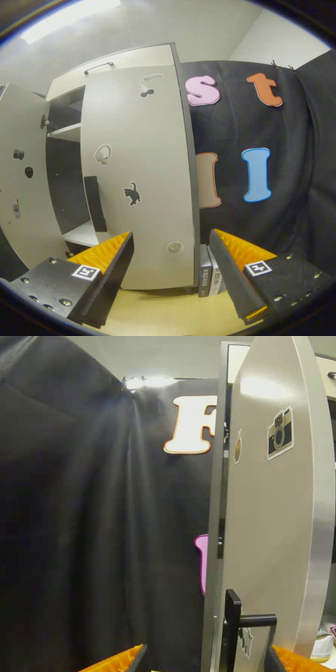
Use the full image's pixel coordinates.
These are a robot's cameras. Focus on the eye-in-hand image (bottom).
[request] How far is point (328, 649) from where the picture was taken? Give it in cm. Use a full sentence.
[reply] In this image, the depth of point (328, 649) is roughly 33.3cm.
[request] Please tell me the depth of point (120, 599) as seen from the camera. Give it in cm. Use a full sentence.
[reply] Point (120, 599) appears at a camera distance of 81.0cm.
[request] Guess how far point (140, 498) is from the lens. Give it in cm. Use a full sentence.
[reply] In camera coordinates, point (140, 498) has a depth of 101.5cm.
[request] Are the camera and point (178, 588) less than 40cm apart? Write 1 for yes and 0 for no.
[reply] 0
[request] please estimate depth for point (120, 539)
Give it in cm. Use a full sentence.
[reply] Point (120, 539) sits 86.1cm from the camera.
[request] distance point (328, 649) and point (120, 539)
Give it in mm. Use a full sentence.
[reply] Going straight from point (328, 649) to point (120, 539) covers 758mm.
